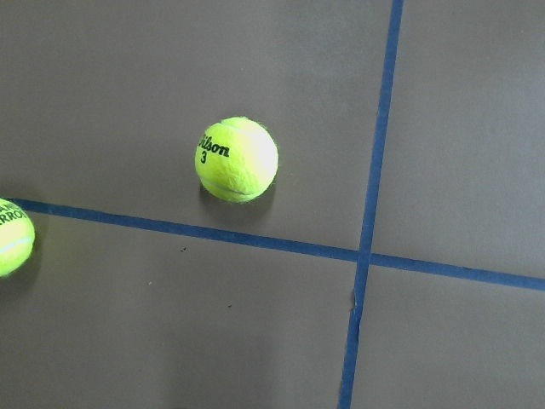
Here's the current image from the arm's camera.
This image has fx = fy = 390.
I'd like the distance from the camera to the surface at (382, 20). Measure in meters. About 0.370 m from the camera.
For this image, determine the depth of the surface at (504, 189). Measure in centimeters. Its depth is about 34.6 cm.
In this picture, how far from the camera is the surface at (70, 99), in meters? Somewhere near 0.379 m.
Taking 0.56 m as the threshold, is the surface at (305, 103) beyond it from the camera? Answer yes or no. No.
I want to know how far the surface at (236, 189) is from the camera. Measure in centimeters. Roughly 30.5 cm from the viewpoint.
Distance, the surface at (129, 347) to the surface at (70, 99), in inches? They're about 9.4 in apart.
